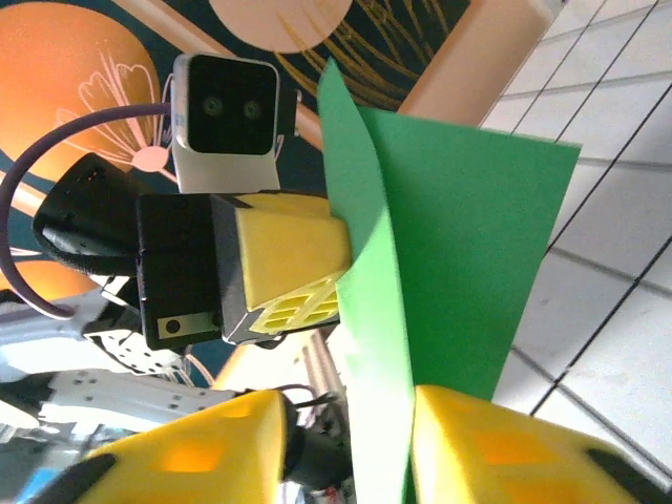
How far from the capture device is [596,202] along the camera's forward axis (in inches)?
15.31

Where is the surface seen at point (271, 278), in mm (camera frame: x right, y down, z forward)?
(-19, 7, 126)

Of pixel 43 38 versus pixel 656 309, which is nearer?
pixel 656 309

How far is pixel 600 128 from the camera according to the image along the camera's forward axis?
436mm

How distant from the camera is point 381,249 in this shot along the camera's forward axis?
0.11m

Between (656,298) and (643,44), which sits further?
(643,44)

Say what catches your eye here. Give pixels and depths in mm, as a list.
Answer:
- sheet (462, 242): 109 mm

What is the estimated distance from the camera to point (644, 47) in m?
0.44

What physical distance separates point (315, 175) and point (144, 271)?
1.874ft

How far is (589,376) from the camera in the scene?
30.9 cm

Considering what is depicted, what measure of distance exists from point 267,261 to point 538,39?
72.5 cm

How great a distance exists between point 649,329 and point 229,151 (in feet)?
1.00

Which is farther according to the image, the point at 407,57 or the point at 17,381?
the point at 407,57

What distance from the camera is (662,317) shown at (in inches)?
11.31

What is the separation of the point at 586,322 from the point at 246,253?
0.32 metres

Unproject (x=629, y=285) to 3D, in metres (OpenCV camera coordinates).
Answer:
(0.229, 0.022, 0.320)

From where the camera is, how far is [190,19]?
0.63 m

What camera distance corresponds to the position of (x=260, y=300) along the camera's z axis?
0.414ft
